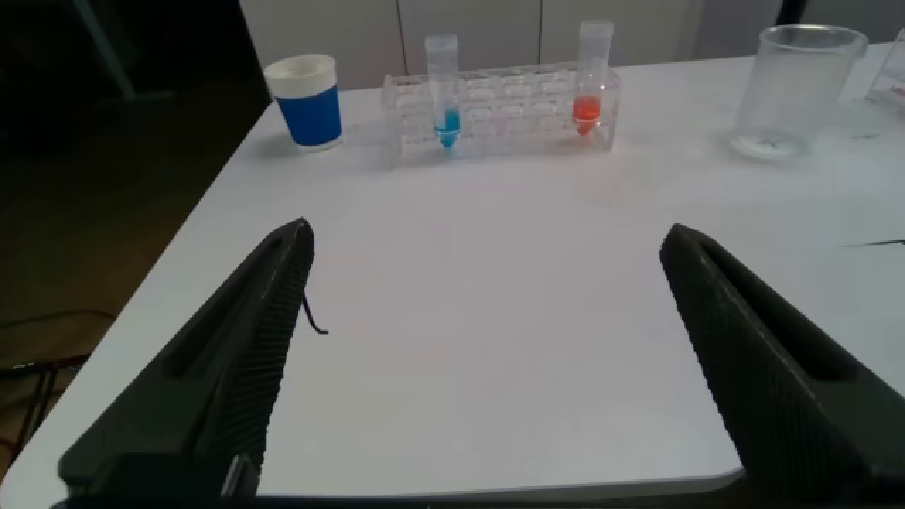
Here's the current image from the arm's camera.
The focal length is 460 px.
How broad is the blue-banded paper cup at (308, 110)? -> About 6 cm
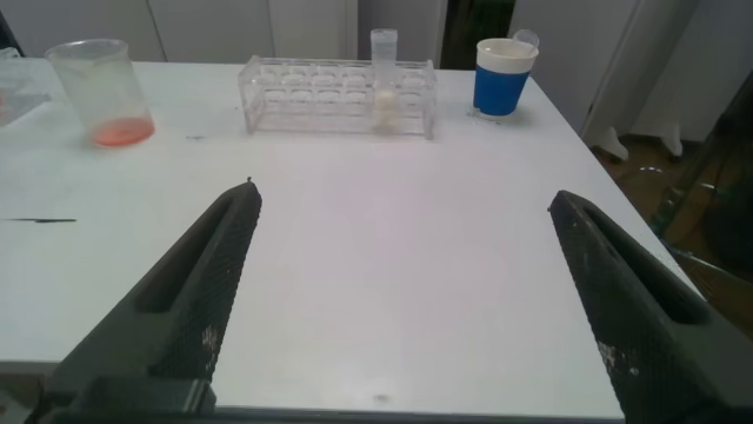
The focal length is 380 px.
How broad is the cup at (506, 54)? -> About 6 cm
